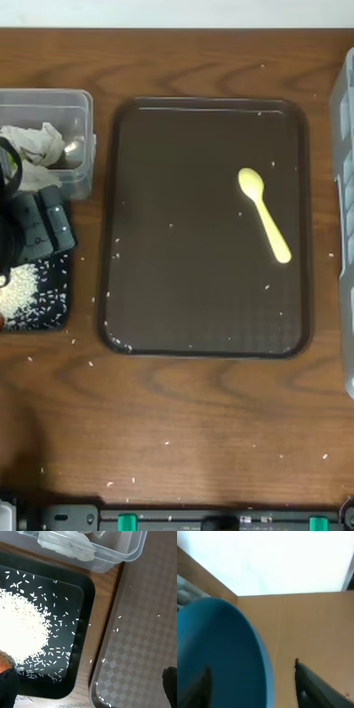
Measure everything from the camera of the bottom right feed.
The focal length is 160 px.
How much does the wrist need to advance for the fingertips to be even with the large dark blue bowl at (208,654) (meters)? 0.114 m.
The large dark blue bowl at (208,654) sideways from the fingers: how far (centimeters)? 6.1 cm to the left.
